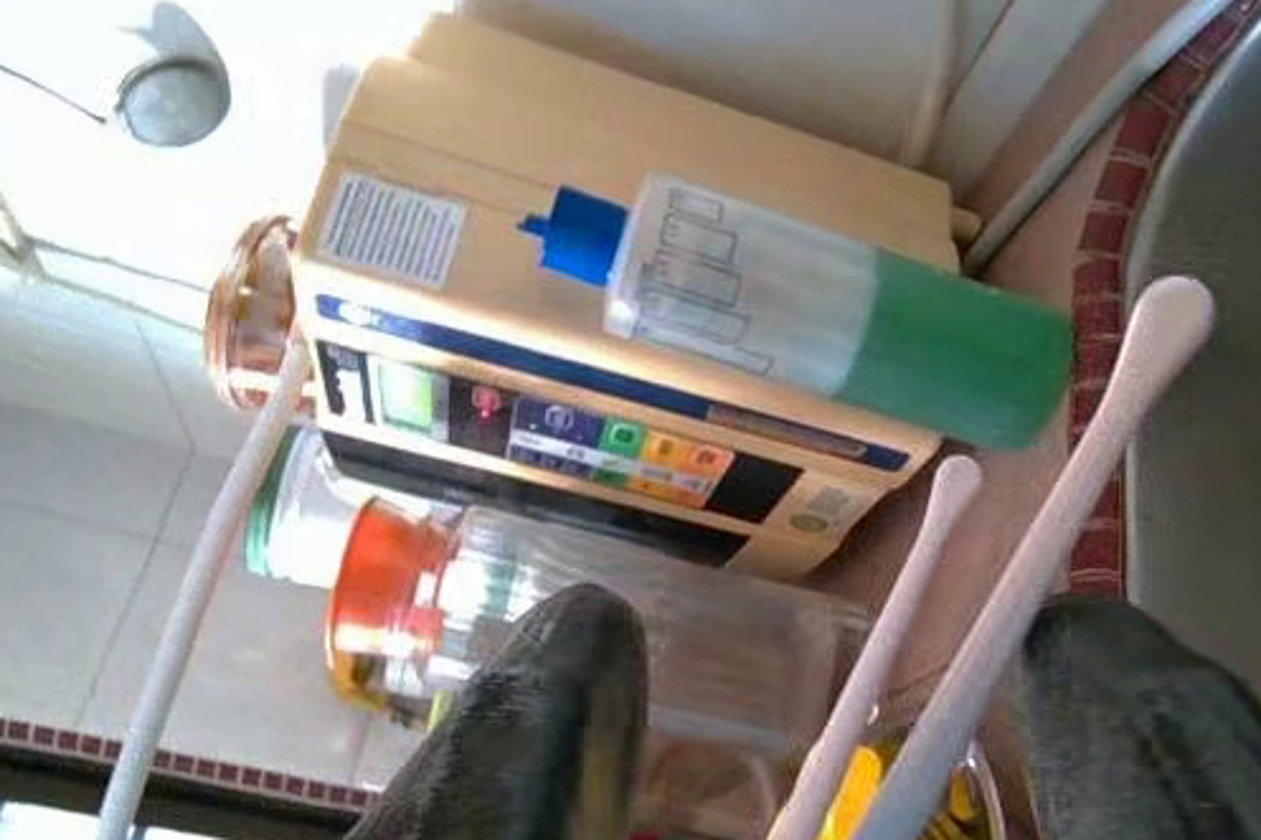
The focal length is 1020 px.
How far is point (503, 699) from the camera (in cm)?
7.3
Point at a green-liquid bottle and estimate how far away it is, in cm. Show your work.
Position in the image: (823, 295)
Endpoints: (553, 226), (1063, 390)
Size in the image = √((1063 - 553)² + (390 - 226)²) = 536 px
True size ≈ 19.3 cm
Distance = focal length × true size / size in the image = 1020 × 19.3 / 536 = 36.7 cm
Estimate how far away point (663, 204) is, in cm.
34.6
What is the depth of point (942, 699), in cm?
10.1
